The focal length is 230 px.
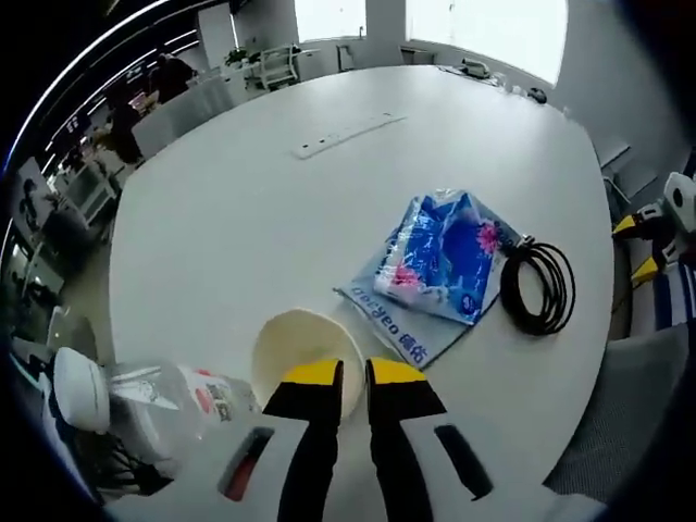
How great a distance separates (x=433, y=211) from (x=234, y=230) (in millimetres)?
257

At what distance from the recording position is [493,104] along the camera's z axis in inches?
23.96

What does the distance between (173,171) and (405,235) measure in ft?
1.894

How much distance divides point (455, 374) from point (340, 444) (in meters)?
0.118

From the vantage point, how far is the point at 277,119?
0.496m

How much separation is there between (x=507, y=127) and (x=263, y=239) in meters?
0.697

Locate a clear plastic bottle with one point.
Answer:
[162, 402]

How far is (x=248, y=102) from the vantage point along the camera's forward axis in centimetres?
64.8

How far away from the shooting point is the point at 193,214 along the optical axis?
310mm

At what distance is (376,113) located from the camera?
477mm

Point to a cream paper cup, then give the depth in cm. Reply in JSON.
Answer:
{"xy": [305, 350], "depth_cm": 12.4}

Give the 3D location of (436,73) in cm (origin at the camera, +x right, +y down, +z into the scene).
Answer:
(44.9, -102.0, 89.3)

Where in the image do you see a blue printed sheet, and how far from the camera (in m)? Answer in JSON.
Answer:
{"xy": [397, 321], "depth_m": 0.196}

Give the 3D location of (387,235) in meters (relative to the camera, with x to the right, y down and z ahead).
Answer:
(0.038, -0.028, 0.266)

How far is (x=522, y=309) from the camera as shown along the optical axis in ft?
0.606

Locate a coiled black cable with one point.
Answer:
(536, 286)

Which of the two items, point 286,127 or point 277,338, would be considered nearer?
point 277,338

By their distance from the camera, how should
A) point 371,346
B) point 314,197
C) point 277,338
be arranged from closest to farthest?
1. point 277,338
2. point 371,346
3. point 314,197

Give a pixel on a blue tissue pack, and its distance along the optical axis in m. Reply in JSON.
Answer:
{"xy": [445, 257], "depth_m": 0.200}

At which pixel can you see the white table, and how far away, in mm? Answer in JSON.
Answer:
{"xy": [238, 207], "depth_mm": 308}

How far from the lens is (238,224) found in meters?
0.289

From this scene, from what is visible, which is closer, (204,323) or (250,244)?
(204,323)

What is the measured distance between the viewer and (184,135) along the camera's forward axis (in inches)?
22.29
